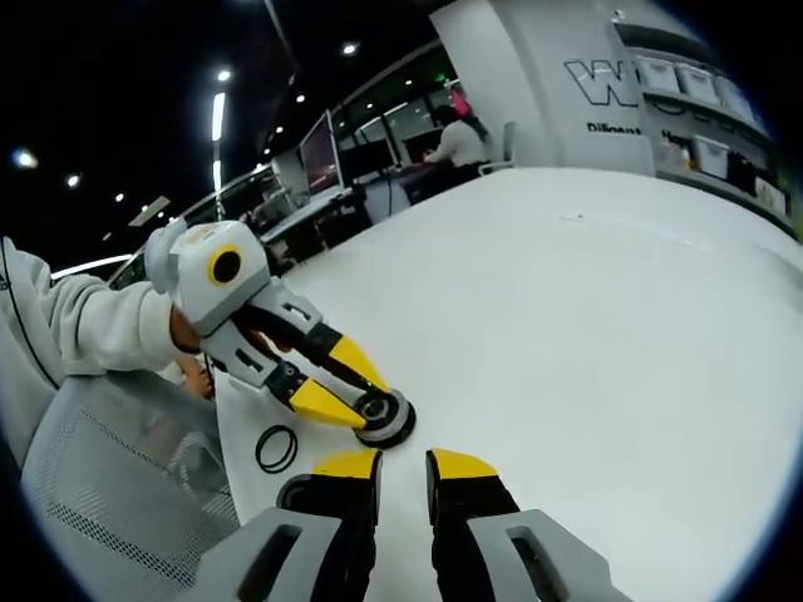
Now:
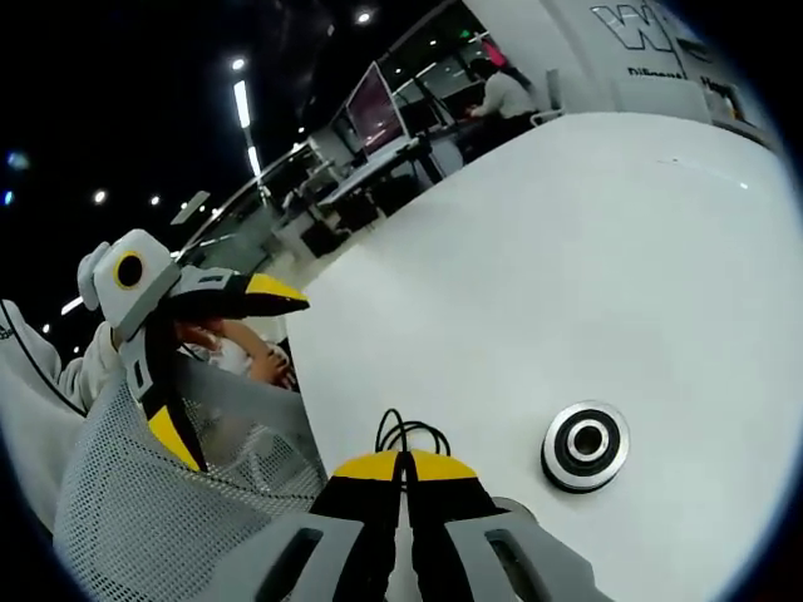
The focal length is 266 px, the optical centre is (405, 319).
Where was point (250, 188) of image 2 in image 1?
[208, 202]
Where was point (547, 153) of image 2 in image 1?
[463, 210]
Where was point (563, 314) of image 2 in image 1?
[400, 357]
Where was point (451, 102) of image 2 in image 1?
[412, 144]
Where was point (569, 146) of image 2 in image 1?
[486, 203]
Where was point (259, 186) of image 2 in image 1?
[217, 201]
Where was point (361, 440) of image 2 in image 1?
[248, 437]
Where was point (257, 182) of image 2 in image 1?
[216, 197]
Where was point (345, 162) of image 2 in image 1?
[300, 191]
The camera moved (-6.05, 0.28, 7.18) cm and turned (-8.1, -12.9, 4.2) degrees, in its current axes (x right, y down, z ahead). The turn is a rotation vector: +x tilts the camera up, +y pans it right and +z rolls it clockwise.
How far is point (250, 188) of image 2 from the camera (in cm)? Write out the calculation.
Match in image 1: (208, 202)
Lens distortion: too large to triangulate
Depth by eye ≈ 378.6 cm
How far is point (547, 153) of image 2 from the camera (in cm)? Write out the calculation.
Match in image 1: (463, 210)
Lens distortion: too large to triangulate
Depth by eye ≈ 40.0 cm
